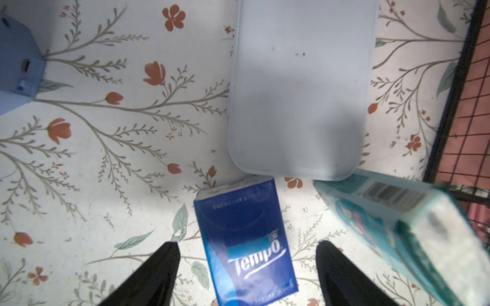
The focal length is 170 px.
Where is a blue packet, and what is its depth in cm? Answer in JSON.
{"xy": [237, 208], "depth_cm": 10.4}
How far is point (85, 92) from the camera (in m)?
0.119
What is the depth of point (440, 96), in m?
0.147
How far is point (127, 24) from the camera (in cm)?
12.0
